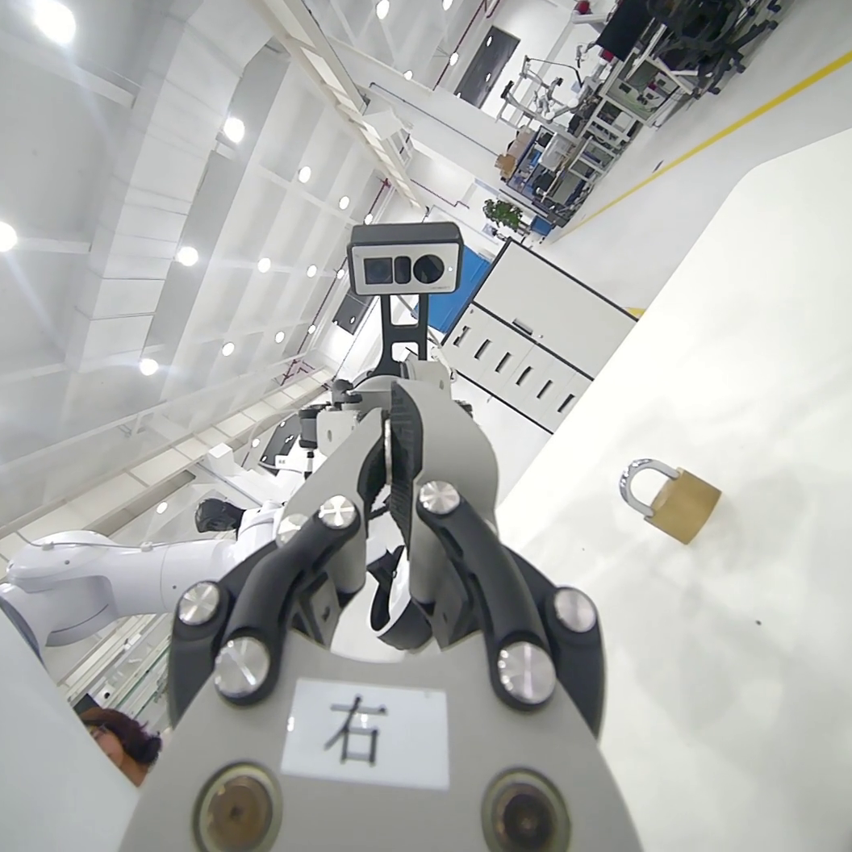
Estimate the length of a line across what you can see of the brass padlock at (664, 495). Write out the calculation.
True span ~ 4.2 cm
Endpoints: (649, 522), (681, 469)
Span in the image = sqrt((681 - 649)**2 + (522 - 469)**2) = 62 px
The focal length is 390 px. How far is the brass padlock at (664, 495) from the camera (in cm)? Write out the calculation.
Distance = focal length * true span / span in the image = 390 * 4.2 / 62 = 26.4 cm
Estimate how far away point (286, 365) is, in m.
6.93
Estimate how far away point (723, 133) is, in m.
2.34
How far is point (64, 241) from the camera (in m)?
2.87
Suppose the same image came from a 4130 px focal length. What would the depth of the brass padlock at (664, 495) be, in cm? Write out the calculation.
Distance = focal length * true span / span in the image = 4130 * 4.2 / 62 = 279.8 cm
